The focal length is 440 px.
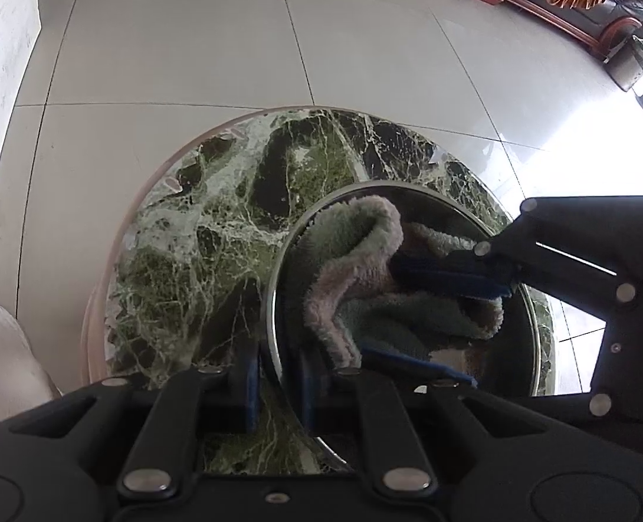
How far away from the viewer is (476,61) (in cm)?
141.5

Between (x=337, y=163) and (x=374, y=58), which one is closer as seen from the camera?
(x=337, y=163)

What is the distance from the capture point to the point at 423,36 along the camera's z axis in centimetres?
135.2

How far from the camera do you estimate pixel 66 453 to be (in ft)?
0.203

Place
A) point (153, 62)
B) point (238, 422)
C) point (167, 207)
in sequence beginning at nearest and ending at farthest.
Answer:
point (238, 422), point (167, 207), point (153, 62)

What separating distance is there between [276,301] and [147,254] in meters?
0.094

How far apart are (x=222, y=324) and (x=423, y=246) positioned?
0.334 feet

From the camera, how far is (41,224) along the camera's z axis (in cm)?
66.5

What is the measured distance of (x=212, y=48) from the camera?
98.1cm

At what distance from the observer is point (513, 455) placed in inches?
2.63

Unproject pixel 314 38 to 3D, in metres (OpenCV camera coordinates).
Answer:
(-0.010, -0.628, 1.131)

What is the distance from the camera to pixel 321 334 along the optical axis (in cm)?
15.1

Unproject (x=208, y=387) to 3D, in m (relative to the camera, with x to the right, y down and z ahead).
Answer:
(-0.028, 0.032, 0.104)

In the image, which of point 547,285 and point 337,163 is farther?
point 337,163

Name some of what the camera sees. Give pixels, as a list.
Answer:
- bowl (402,220)

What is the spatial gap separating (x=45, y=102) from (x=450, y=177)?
0.860m

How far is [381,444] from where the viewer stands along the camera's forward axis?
0.248ft

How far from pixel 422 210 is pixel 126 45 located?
1.003 m
